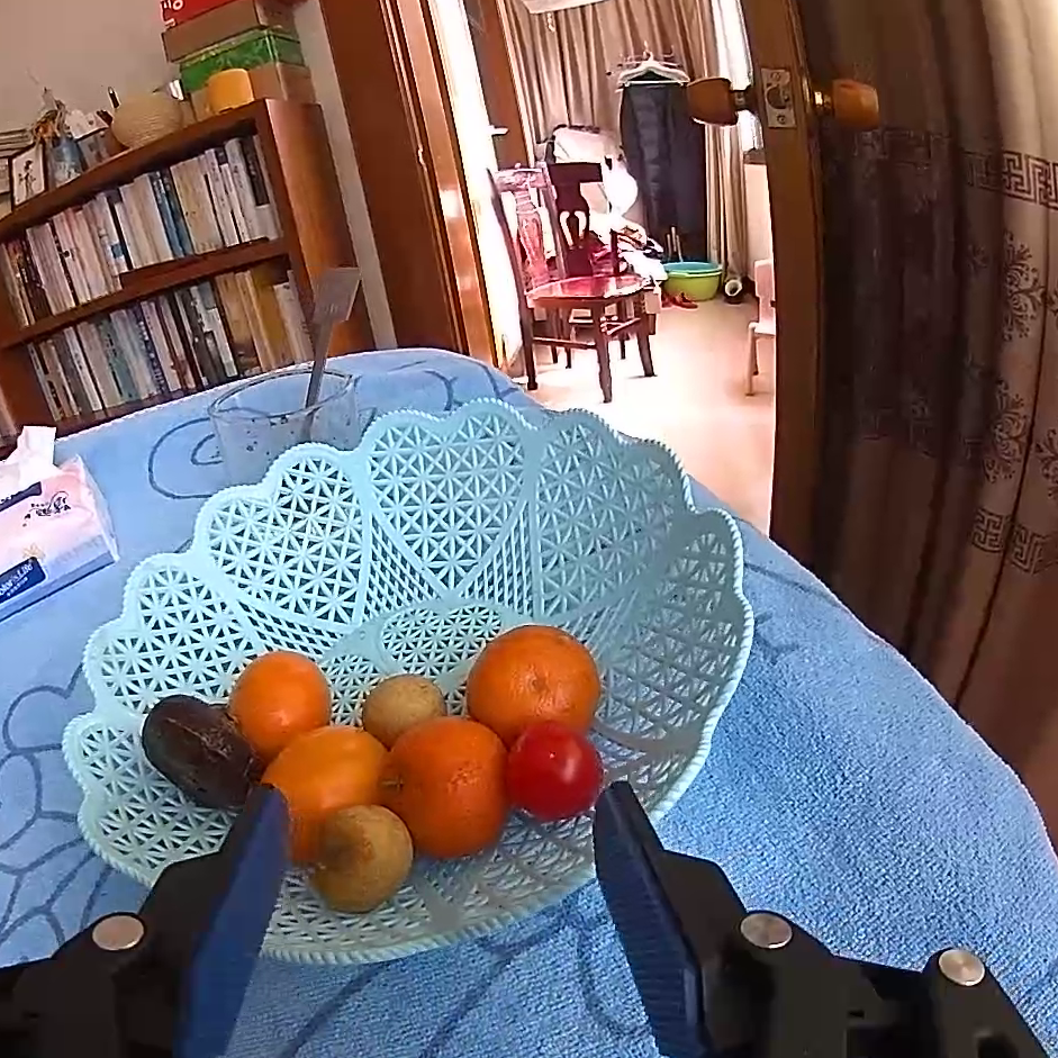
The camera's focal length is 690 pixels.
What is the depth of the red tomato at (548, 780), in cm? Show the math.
True size ≈ 2.4 cm
Endpoints: (530, 814), (576, 731)
Apparent size = √((576 - 530)² + (814 - 731)²) = 95 px
Distance from the camera = focal length · true size / apparent size = 690 · 2.4 / 95 = 17.4 cm
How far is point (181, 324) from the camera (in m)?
1.234
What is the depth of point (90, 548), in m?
0.360
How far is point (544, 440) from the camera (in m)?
0.253
